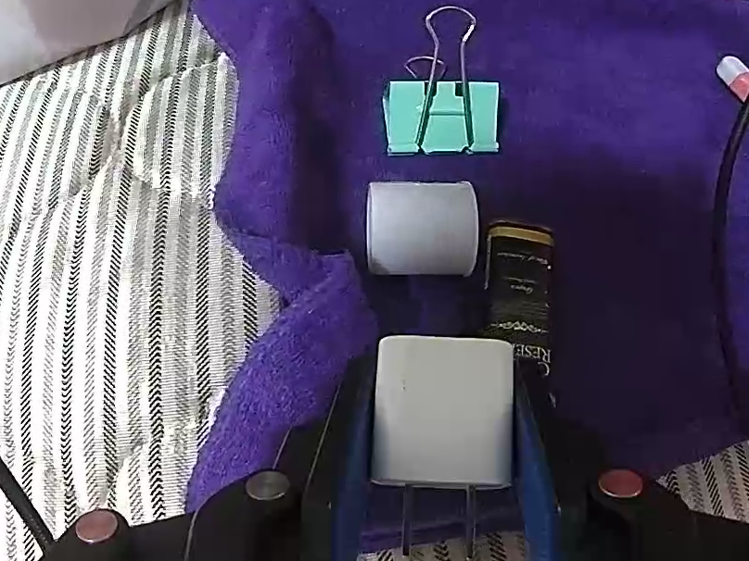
Q1. From which side should air be blown at the purple towel near <616, 108> to move it toward the photo's middle, right or left?
A1. Right

Q2. For the purple towel near <616, 108> to come late in a sideways sweep across the picture, which side should the sweep start on, right or left?
A2. Left

